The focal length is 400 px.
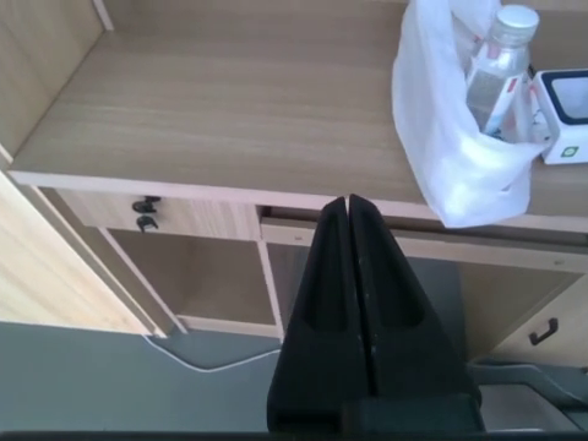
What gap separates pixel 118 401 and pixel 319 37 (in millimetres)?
1033

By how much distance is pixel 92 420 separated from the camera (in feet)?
3.47

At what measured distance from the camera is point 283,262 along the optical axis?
0.90m

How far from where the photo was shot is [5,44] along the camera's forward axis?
53.7 cm

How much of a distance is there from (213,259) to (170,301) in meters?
0.19

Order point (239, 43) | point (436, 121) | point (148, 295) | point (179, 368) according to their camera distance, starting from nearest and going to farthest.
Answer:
point (436, 121), point (239, 43), point (148, 295), point (179, 368)

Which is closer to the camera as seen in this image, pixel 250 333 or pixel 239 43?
pixel 239 43

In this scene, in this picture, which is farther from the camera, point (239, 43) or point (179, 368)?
point (179, 368)

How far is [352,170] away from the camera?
53.0 cm

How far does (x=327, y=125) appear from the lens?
0.58 m

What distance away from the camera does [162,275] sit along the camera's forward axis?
965 mm

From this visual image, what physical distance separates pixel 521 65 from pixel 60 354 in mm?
1305

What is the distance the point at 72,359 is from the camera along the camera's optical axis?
115.8 cm

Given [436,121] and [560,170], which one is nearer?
[436,121]

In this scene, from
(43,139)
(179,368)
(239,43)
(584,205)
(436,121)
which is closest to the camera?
(436,121)

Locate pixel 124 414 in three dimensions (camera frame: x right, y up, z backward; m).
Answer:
(-0.449, -0.515, -1.064)

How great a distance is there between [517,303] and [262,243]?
22.58 inches

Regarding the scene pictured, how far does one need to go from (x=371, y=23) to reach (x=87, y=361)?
1137 mm

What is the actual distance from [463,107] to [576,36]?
504mm

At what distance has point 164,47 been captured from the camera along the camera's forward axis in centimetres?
69.5

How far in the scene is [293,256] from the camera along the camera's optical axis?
3.454 feet

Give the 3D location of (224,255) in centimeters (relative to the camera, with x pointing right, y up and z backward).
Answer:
(-20.2, -10.2, -117.8)

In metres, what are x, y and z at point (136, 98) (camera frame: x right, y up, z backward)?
(-0.239, 0.185, -0.617)
